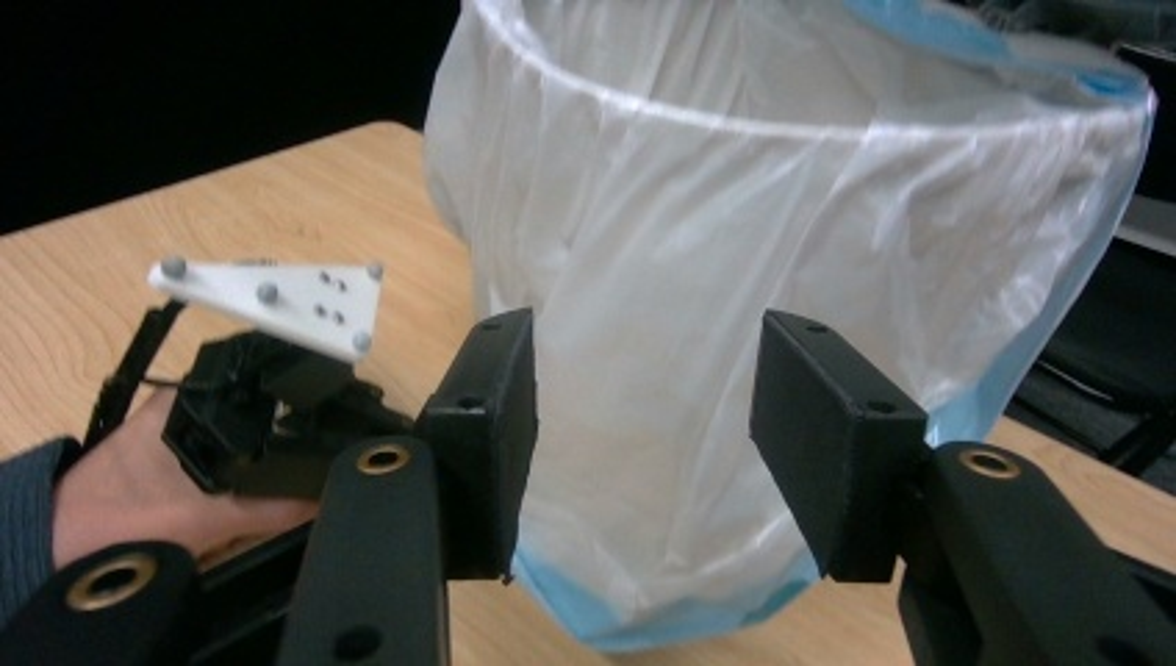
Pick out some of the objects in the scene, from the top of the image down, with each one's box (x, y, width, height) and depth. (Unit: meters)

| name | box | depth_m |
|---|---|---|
| blue trash bin with white plastic liner | [424, 0, 730, 649] | 0.144 |
| black office chair | [1015, 241, 161, 234] | 0.738 |

